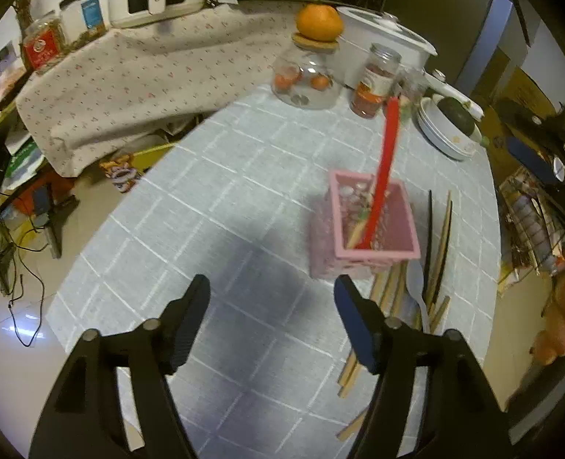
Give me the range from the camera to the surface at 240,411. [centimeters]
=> 17.4 centimeters
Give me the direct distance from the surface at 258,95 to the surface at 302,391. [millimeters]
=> 461 millimeters
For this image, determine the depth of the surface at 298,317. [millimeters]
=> 225 millimeters
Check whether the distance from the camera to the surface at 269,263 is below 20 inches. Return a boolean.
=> true
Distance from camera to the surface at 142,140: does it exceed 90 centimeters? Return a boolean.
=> false
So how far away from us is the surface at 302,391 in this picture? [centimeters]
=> 19.1 centimeters
